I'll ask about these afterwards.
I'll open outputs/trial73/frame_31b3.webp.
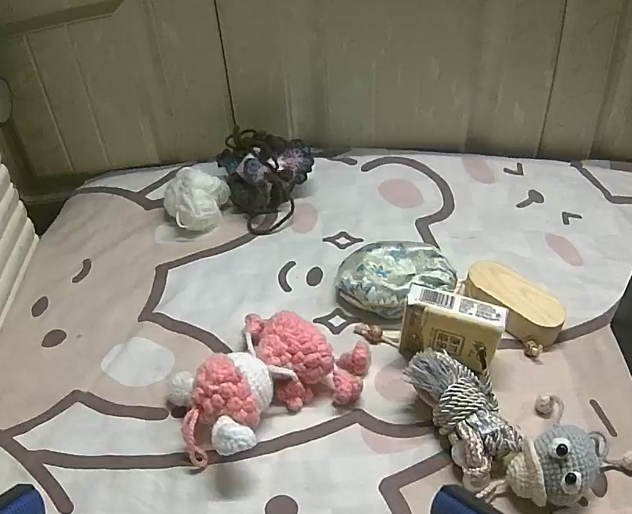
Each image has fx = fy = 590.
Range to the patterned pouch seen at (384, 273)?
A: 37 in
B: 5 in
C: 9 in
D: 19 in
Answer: D
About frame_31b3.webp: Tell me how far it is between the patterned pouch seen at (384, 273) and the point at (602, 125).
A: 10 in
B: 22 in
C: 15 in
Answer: C
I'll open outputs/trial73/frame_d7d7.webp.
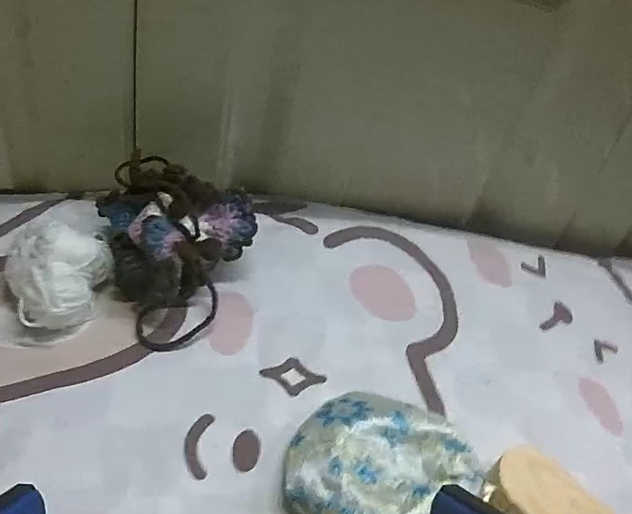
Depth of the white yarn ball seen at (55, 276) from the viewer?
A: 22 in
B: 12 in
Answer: B
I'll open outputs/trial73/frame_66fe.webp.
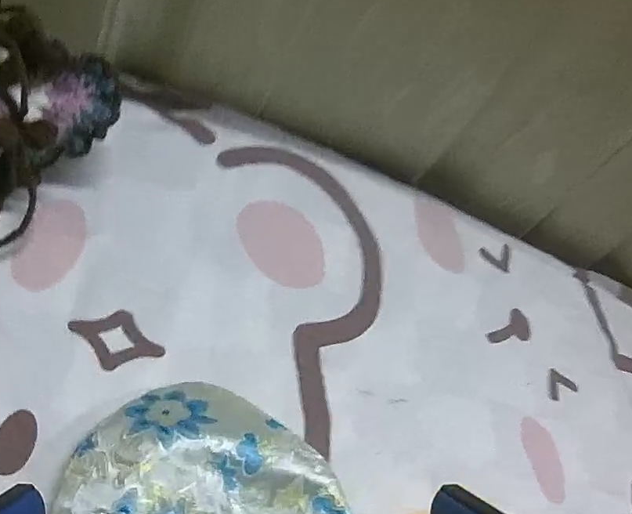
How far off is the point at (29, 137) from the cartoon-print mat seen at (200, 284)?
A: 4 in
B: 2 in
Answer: A
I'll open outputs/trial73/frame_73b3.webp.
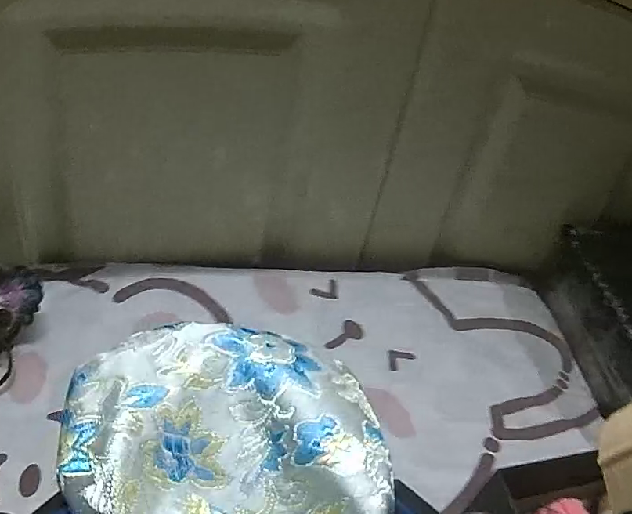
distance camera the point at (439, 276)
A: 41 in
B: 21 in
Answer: B
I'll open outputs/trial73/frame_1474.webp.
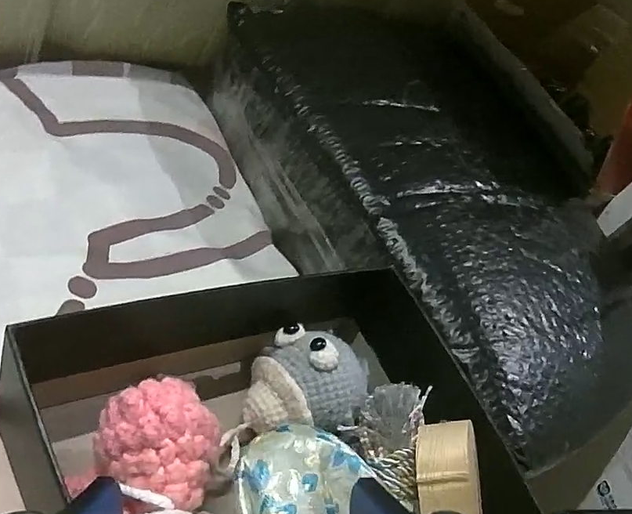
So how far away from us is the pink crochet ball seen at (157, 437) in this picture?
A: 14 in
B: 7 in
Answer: B
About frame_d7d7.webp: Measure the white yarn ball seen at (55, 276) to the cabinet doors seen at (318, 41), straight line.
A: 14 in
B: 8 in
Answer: B
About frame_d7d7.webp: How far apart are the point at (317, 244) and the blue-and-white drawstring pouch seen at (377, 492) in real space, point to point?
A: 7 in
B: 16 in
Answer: A
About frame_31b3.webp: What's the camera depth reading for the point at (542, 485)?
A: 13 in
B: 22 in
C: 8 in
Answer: A
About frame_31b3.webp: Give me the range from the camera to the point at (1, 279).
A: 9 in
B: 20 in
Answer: B
